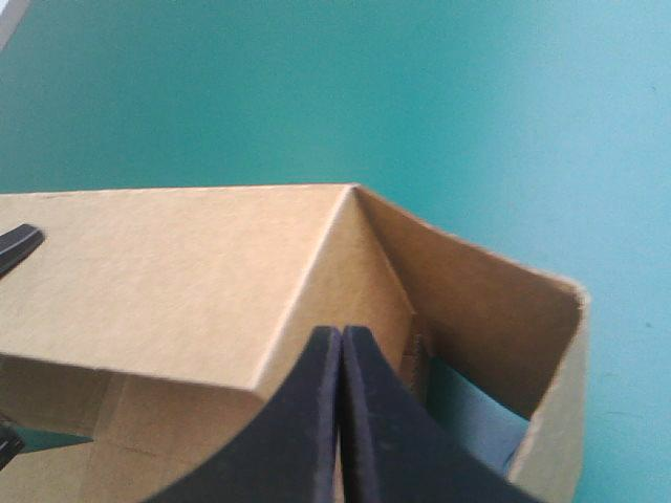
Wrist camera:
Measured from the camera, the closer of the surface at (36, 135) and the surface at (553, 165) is the surface at (553, 165).
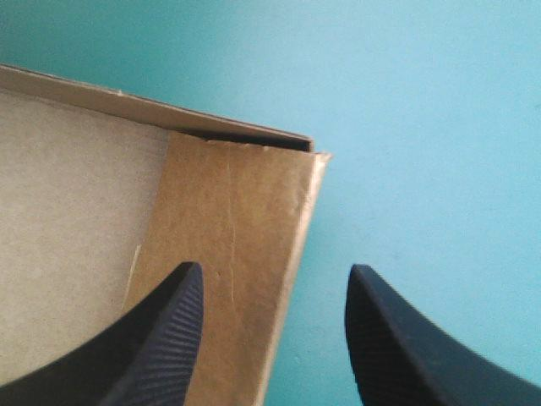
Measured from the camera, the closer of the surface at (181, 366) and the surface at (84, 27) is the surface at (181, 366).
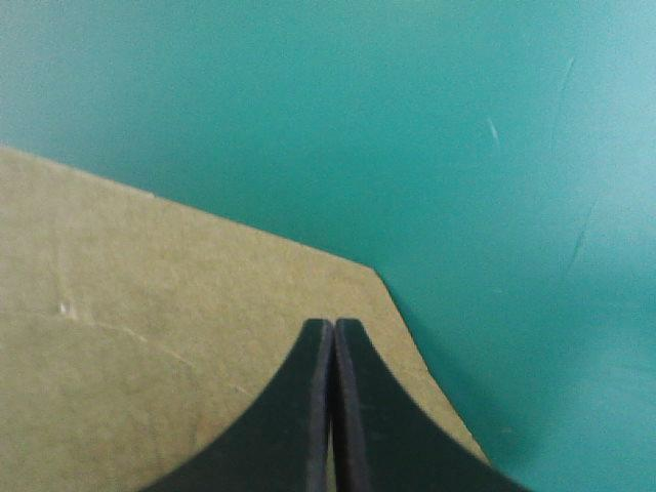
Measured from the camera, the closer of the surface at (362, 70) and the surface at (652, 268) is the surface at (652, 268).
